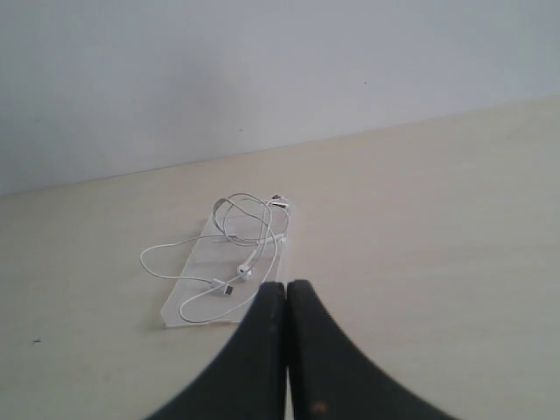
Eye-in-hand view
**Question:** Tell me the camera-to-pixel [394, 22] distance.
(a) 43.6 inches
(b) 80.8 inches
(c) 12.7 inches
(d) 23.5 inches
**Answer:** d

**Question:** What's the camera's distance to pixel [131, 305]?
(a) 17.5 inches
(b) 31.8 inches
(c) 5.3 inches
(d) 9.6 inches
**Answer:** a

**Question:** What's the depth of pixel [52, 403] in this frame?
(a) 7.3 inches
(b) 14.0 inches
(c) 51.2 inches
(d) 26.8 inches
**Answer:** b

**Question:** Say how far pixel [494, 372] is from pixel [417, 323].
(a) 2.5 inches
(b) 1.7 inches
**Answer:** a

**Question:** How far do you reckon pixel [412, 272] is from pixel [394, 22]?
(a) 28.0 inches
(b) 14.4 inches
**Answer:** b

